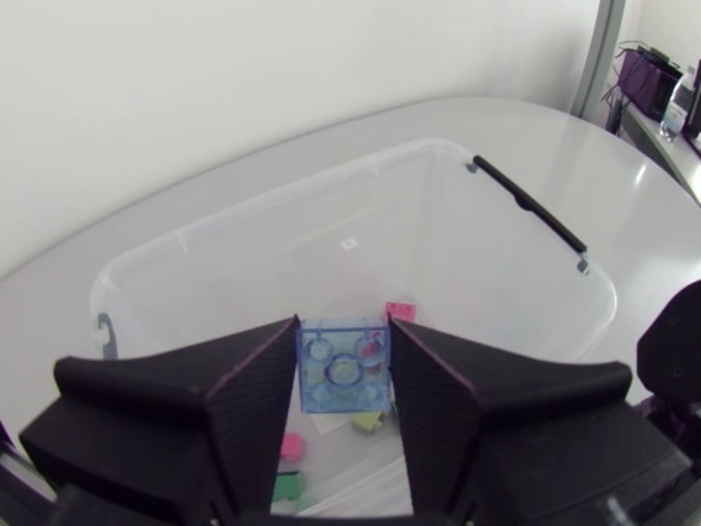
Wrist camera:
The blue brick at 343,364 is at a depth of 10.3 centimeters.
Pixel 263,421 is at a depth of 6.9 centimeters.
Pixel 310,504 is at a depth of 23.2 centimeters.
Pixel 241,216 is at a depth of 20.1 centimeters.
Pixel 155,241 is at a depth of 18.3 centimeters.
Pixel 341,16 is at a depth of 43.7 centimeters.
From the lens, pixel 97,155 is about 38.1 centimeters away.
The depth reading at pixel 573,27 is 73.6 centimeters.
